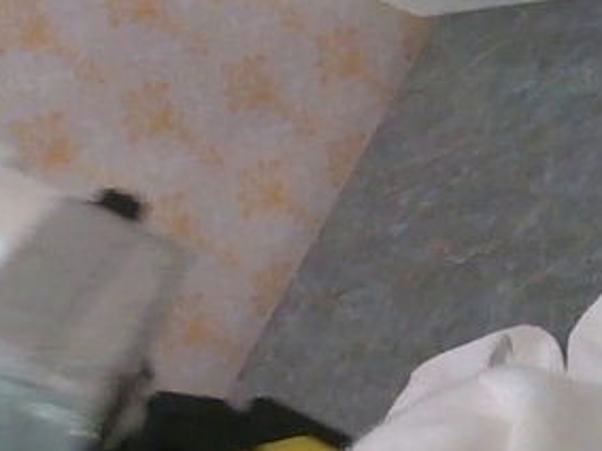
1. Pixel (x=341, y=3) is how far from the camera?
Pixel (x=341, y=3) sits about 78.2 cm away.
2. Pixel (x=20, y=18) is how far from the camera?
Pixel (x=20, y=18) sits about 66.5 cm away.
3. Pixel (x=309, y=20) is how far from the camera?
Pixel (x=309, y=20) sits about 77.1 cm away.
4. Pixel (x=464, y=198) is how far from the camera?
Pixel (x=464, y=198) sits about 55.1 cm away.
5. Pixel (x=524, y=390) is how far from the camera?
Pixel (x=524, y=390) sits about 7.6 cm away.
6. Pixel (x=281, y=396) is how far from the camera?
Pixel (x=281, y=396) sits about 60.6 cm away.
